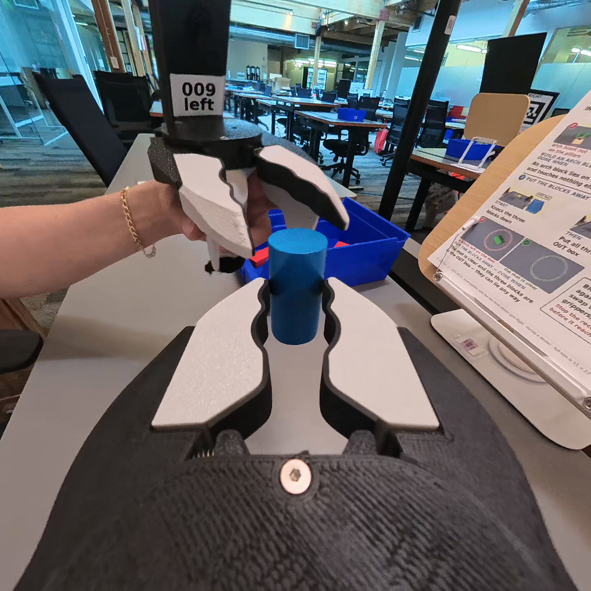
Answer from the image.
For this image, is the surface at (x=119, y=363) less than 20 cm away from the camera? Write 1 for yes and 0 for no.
0
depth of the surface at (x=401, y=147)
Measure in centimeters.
approx. 78.7 cm
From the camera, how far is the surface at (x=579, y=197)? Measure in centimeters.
approx. 27.3 cm
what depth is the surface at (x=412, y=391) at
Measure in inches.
approx. 2.8 in
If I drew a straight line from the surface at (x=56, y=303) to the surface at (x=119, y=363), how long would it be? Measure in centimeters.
approx. 153.1 cm
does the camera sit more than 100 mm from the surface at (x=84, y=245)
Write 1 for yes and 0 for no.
1
